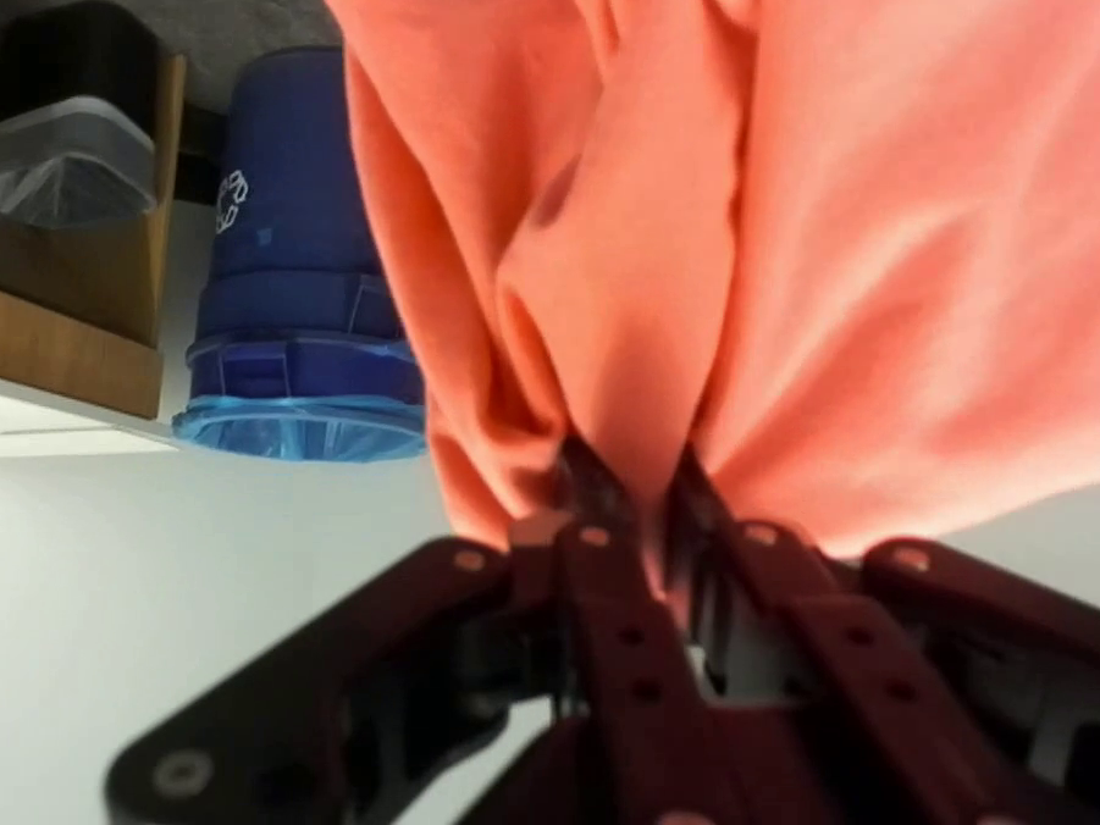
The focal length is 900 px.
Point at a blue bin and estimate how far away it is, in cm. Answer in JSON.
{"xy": [302, 250], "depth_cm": 195.0}
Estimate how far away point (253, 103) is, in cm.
219.5
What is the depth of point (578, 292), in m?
0.163
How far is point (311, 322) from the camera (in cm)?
186.9
